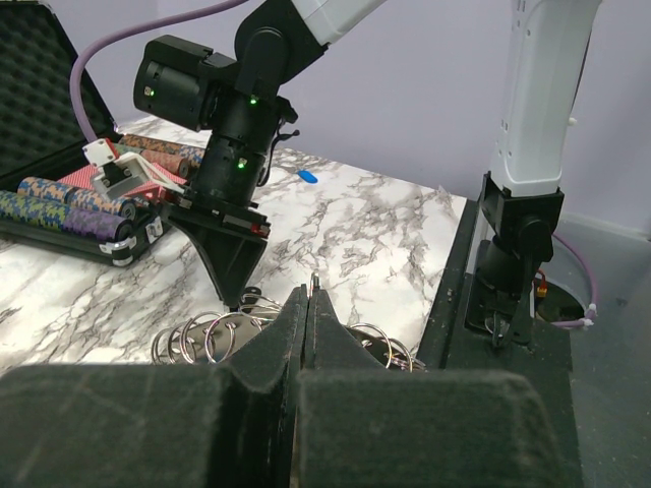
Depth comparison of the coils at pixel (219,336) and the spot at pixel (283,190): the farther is the spot at pixel (283,190).
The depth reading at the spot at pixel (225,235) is 14.7 inches.
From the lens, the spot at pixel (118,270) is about 18.0 inches away.
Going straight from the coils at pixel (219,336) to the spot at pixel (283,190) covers 13.3 inches.
